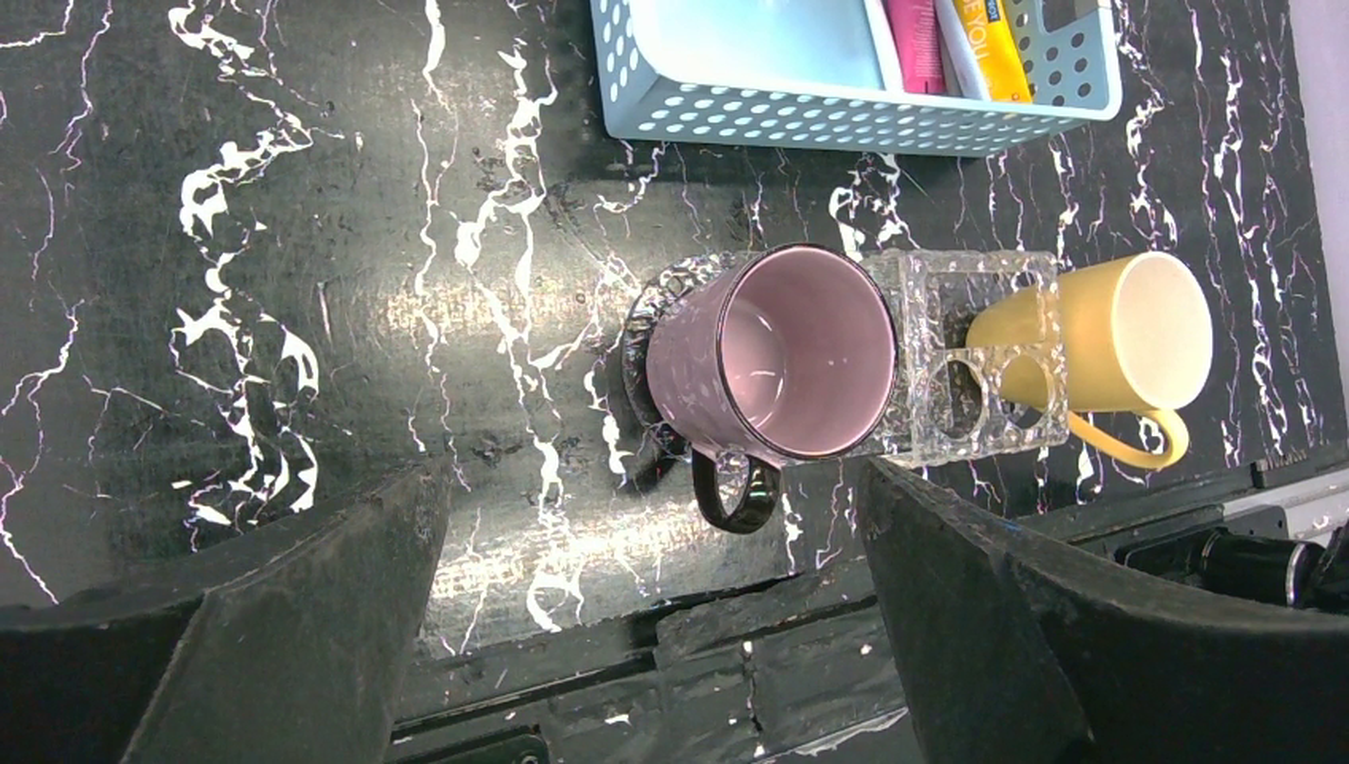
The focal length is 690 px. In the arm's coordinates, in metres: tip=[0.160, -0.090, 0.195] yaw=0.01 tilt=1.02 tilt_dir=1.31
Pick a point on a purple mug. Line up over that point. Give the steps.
Purple mug: at (770, 357)
Where the gripper would land: (496, 459)
Error right in the image ≈ 0.141 m
Error up in the image ≈ 0.054 m
Image right, in the arm's axes = (cos(yaw), sin(yaw)) = (cos(0.01), sin(0.01)) = (1.000, 0.010)
Image up, in the arm's axes = (-sin(yaw), cos(yaw)) = (-0.010, 1.000)
Move = error right × image right + error up × image up = 0.141 × (1.000, 0.010) + 0.054 × (-0.010, 1.000) = (0.140, 0.055) m
Target = tip + move = (0.160, -0.090) + (0.140, 0.055) = (0.300, -0.035) m
Distance to move = √(0.140² + 0.055²) = 0.150 m
Lined up to begin with (within 0.02 m)? 0.150 ≥ 0.02, so no
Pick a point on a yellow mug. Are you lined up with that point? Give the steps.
Yellow mug: at (1136, 317)
Where the gripper would land: (496, 459)
Error right in the image ≈ 0.299 m
Error up in the image ≈ 0.072 m
Image right, in the arm's axes = (cos(yaw), sin(yaw)) = (cos(0.01), sin(0.01)) = (1.000, 0.010)
Image up, in the arm's axes = (-sin(yaw), cos(yaw)) = (-0.010, 1.000)
Move = error right × image right + error up × image up = 0.299 × (1.000, 0.010) + 0.072 × (-0.010, 1.000) = (0.298, 0.075) m
Target = tip + move = (0.160, -0.090) + (0.298, 0.075) = (0.458, -0.015) m
Distance to move = √(0.298² + 0.075²) = 0.307 m
Lined up (within 0.02 m)? 0.307 ≥ 0.02, so no
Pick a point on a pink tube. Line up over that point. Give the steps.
Pink tube: at (920, 40)
Where the gripper would land: (496, 459)
Error right in the image ≈ 0.242 m
Error up in the image ≈ 0.252 m
Image right, in the arm's axes = (cos(yaw), sin(yaw)) = (cos(0.01), sin(0.01)) = (1.000, 0.010)
Image up, in the arm's axes = (-sin(yaw), cos(yaw)) = (-0.010, 1.000)
Move = error right × image right + error up × image up = 0.242 × (1.000, 0.010) + 0.252 × (-0.010, 1.000) = (0.239, 0.254) m
Target = tip + move = (0.160, -0.090) + (0.239, 0.254) = (0.399, 0.164) m
Distance to move = √(0.239² + 0.254²) = 0.349 m
Lined up to begin with (within 0.02 m)? 0.349 ≥ 0.02, so no
